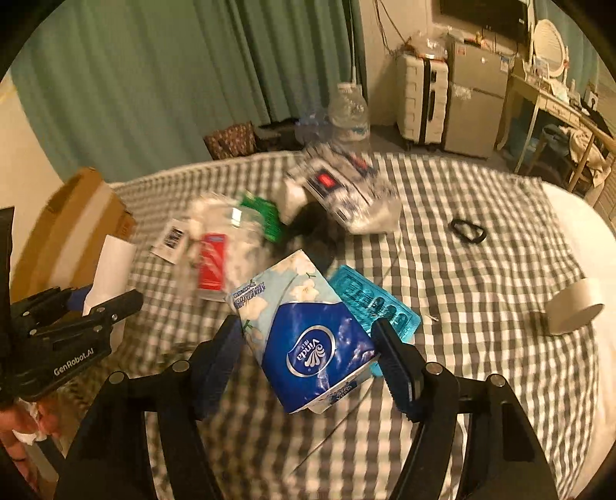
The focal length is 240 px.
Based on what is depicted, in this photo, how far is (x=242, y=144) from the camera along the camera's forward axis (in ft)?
4.489

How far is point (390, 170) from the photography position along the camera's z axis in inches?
11.46

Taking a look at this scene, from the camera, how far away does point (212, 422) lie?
0.160 metres

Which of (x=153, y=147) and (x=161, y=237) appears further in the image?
(x=153, y=147)

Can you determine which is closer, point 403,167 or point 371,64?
point 403,167

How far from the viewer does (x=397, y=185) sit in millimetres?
277

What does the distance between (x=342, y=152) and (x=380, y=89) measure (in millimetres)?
1602

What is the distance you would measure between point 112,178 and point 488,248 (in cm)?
109.4

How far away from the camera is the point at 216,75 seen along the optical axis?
43.46 inches

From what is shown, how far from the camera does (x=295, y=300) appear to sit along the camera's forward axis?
0.349 feet

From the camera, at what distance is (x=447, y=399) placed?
53 millimetres

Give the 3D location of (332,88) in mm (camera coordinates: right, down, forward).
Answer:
(181, -1263, 1432)

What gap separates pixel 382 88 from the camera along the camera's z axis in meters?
1.302

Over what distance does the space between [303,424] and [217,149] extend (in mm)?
1537

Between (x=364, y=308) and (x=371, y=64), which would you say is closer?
(x=364, y=308)

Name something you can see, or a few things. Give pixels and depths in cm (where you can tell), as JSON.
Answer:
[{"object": "blue Vinda tissue pack", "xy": [308, 338], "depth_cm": 9.4}, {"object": "checked cloth", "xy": [481, 269], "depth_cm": 19.5}, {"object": "tape roll", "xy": [576, 309]}, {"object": "black ring", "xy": [468, 230]}, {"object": "patterned packet", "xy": [343, 188], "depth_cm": 21.4}, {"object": "teal blister pack", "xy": [370, 300], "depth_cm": 20.0}]

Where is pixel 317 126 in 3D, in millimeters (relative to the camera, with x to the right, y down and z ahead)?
(52, -781, 1253)

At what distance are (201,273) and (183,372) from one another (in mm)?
136
